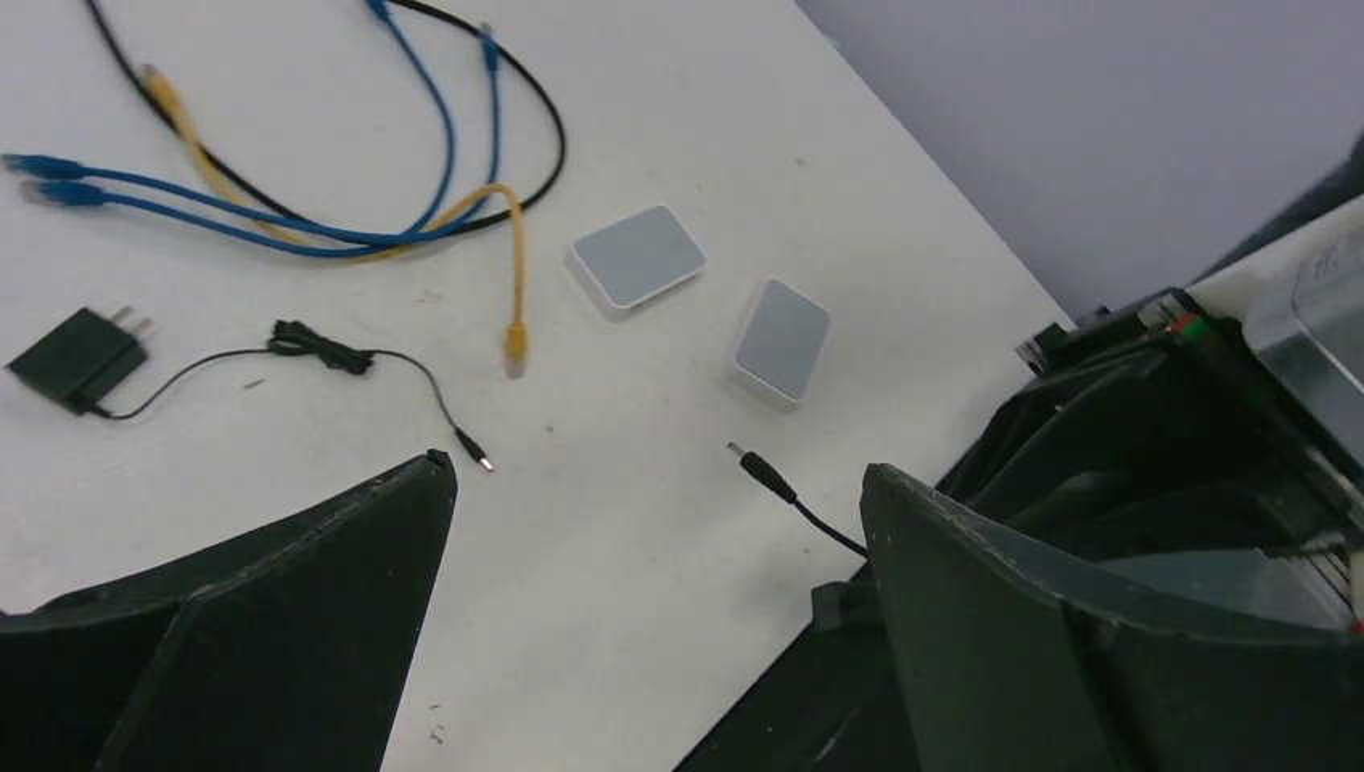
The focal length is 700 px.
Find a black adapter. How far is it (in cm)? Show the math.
Pixel: (78, 362)
Edge pixels: (43, 393), (130, 310)
Apparent span = √((130 − 43)² + (393 − 310)²) = 120 px
Real span ≈ 6.8 cm
Depth = focal length × real span / apparent span = 700 × 6.8 / 120 = 39.7 cm
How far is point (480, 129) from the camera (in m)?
0.570
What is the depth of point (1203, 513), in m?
0.187
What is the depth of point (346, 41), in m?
0.554
